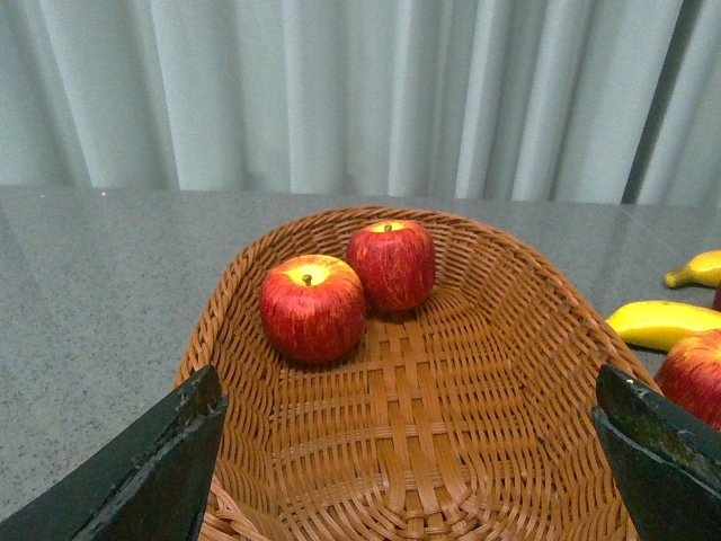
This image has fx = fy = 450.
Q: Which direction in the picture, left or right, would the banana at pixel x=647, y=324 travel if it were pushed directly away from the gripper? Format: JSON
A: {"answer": "right"}
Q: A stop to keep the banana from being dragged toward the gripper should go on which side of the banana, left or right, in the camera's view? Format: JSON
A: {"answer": "left"}
